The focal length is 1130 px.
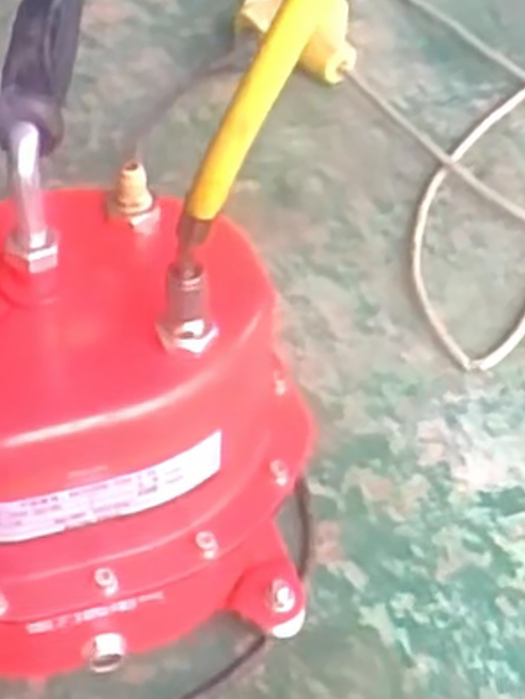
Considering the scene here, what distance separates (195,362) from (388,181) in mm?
435

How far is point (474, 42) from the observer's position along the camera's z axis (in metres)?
0.93

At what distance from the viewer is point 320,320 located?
711 millimetres

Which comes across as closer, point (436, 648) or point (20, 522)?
point (20, 522)

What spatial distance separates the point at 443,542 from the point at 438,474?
4.4 centimetres

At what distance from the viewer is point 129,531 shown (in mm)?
433

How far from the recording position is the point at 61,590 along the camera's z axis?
423 millimetres

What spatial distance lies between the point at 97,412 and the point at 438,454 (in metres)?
0.30

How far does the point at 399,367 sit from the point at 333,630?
185mm

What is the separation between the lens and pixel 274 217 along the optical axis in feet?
2.57

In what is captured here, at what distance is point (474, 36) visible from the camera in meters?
0.94

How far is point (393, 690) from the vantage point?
54.2 cm

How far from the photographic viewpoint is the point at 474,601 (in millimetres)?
579

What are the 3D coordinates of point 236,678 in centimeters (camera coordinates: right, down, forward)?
(-1.2, 15.9, 53.9)

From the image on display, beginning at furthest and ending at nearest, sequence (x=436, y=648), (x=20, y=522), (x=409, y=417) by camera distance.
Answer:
(x=409, y=417) > (x=436, y=648) > (x=20, y=522)

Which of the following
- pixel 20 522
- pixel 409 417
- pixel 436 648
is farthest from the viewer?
pixel 409 417

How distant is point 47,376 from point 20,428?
0.02 m

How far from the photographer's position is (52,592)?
0.42 meters

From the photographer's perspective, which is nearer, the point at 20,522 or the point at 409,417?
the point at 20,522

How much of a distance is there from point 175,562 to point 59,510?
0.06 m

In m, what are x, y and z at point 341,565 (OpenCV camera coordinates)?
(0.041, 0.113, 0.590)

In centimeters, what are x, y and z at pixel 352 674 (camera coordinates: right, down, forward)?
(4.4, 15.9, 54.9)

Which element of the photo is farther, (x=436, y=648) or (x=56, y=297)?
(x=436, y=648)
